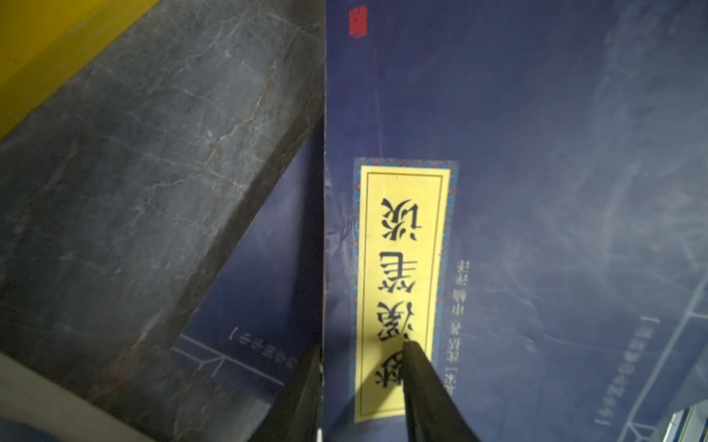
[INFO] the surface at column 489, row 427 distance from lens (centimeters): 9
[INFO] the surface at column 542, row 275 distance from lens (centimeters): 9
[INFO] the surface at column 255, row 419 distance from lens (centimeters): 11
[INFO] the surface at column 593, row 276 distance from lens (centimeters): 9
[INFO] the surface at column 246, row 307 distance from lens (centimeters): 9
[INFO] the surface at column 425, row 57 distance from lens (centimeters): 8
